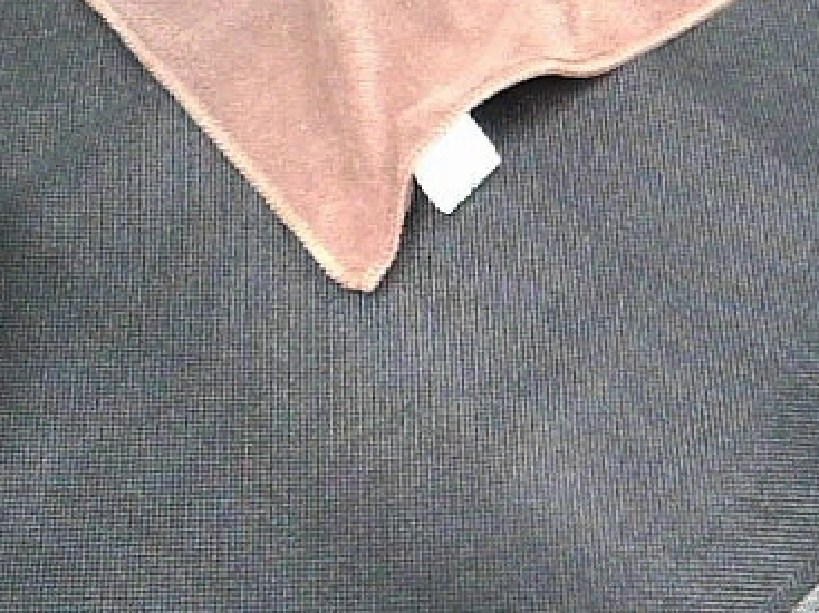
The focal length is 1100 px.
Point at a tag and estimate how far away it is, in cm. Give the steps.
Position in the image: (456, 163)
Edge pixels: (425, 194), (484, 134)
Size in pixels = sqrt((484 - 425)^2 + (194 - 134)^2) = 84 px
Real size: about 2.9 cm
Distance = focal length * real size / size in pixels = 1100 * 2.9 / 84 = 38.0 cm
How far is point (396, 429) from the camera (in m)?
0.355
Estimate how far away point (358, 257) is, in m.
0.371
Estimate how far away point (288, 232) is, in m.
0.381
